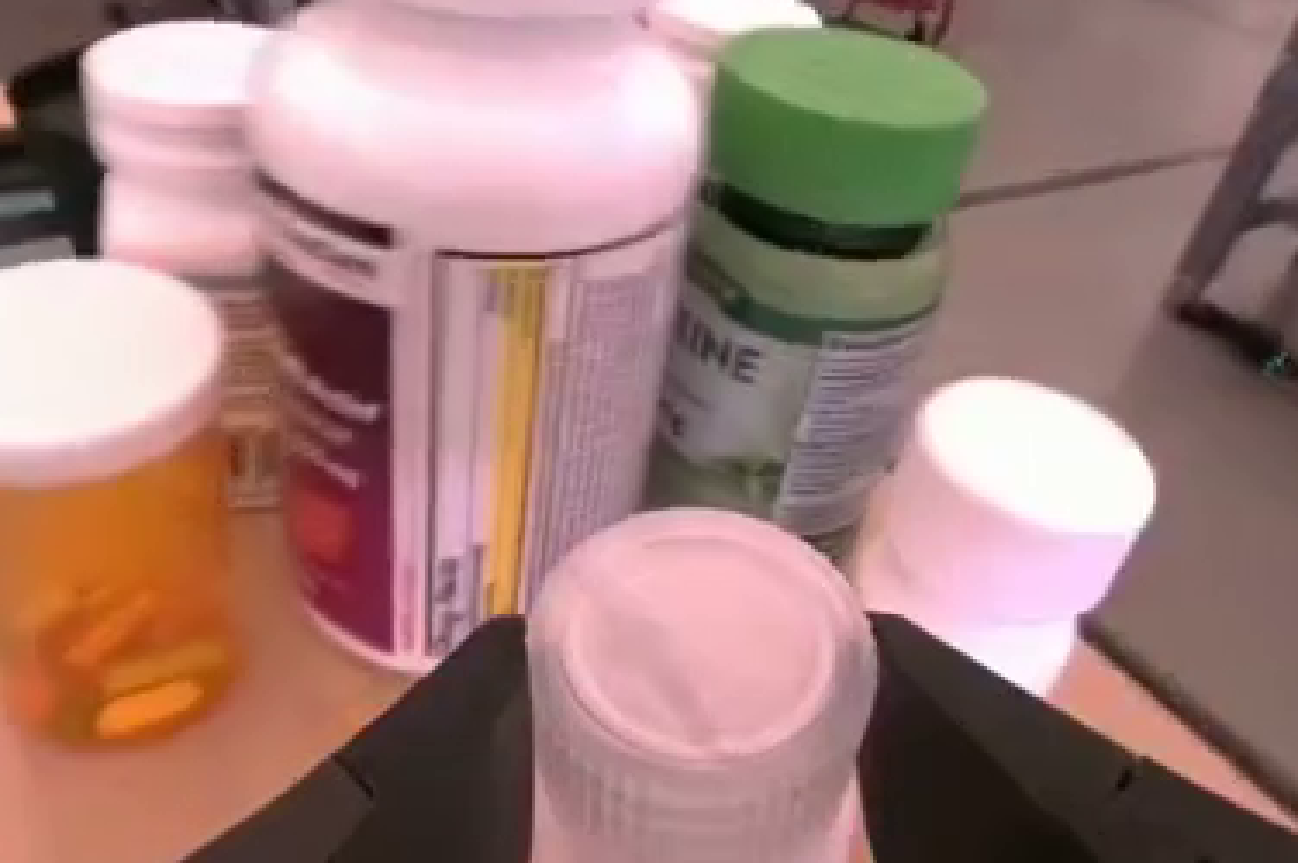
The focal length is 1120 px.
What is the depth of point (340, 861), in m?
0.060
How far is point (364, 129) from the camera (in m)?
0.134
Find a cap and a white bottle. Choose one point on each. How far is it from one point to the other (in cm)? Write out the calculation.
Cap: at (844, 105), depth ≈ 16.4 cm
White bottle: at (478, 136), depth ≈ 13.4 cm
Gap across the image ≈ 5.3 cm
Depth gap = 16.4 − 13.4 = 3.0 cm
Total distance = √(gap across the image² + depth gap²) = √(5.3² + 3.0²) = 6.1 cm
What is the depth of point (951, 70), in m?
0.181
